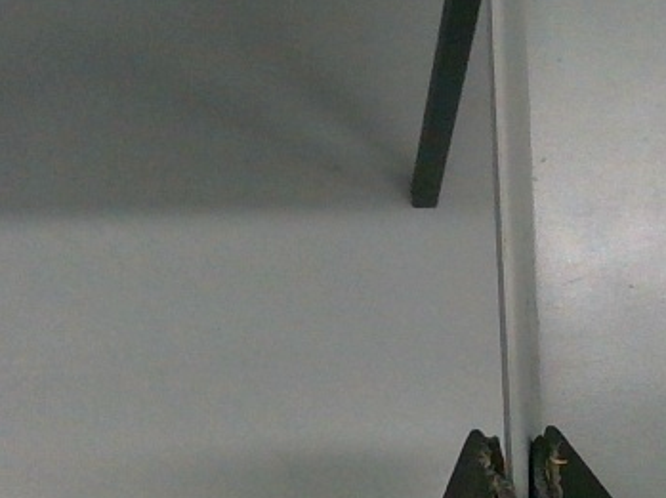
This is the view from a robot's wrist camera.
Would you say the point at (504, 193) sits under 20 cm away from the camera? Answer: Yes.
How much distance lies between the point at (556, 222) and the point at (504, 193), point to point? Reply in plain English. Answer: ~0.9 cm
Say whether the point at (556, 222) is located less than 28 cm from the camera that shot this. Answer: Yes.
Would you say the point at (525, 216) or the point at (455, 37) is farther from the camera? Reply in plain English. Answer: The farther one is the point at (455, 37).
If you stretched a string from the point at (651, 140) straight to the point at (525, 216), how long would it be? Reply in plain English. Answer: Approximately 2.3 cm.
